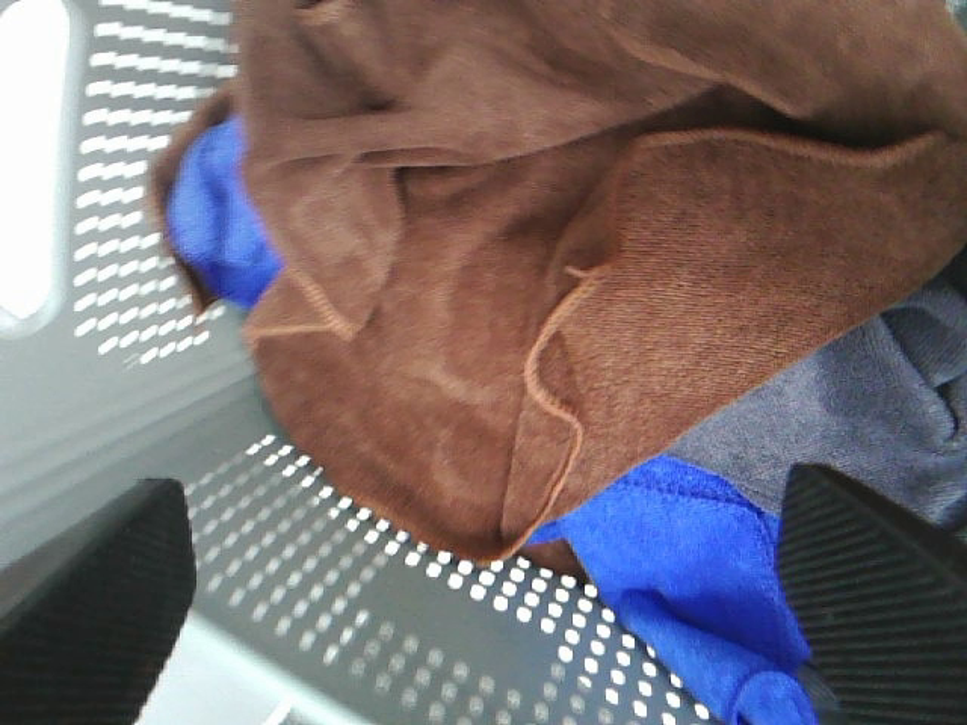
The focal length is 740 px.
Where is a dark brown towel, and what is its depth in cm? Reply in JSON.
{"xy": [499, 272], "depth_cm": 27.9}
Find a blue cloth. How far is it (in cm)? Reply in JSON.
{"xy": [680, 559], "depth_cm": 28.3}
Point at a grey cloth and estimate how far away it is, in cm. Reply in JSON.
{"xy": [846, 408], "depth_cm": 25.3}
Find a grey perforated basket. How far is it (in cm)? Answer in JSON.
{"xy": [378, 604], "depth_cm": 28.3}
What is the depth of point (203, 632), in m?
0.255
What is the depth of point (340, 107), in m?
0.270
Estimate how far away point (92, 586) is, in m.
0.092
